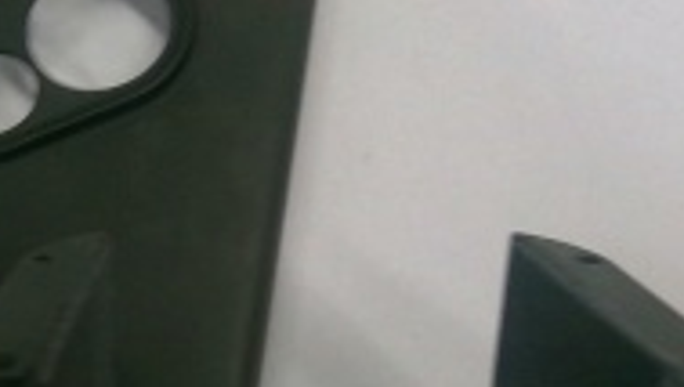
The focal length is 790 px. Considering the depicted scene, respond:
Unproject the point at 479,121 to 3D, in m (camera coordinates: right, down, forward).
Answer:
(0.028, -0.015, 0.171)

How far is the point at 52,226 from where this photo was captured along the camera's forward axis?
146 millimetres

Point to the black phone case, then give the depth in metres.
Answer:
(182, 280), 0.147 metres

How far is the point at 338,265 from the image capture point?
15.7 cm

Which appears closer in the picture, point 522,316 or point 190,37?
point 522,316

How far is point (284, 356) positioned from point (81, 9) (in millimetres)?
88

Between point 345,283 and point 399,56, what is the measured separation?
0.169ft

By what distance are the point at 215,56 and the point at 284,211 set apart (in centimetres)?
3.6

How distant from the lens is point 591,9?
0.182 m

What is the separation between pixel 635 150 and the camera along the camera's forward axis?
0.172m

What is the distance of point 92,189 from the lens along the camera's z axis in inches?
5.90

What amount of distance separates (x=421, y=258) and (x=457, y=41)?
4.9 cm

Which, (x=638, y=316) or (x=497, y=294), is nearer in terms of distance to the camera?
(x=638, y=316)

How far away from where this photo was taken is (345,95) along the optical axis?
17.0 cm

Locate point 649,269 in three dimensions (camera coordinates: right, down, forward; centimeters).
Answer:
(6.0, 1.5, 16.4)

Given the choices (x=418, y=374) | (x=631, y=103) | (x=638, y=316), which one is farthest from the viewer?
(x=631, y=103)

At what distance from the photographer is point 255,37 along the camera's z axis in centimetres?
16.6

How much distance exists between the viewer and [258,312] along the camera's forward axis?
14.8 centimetres
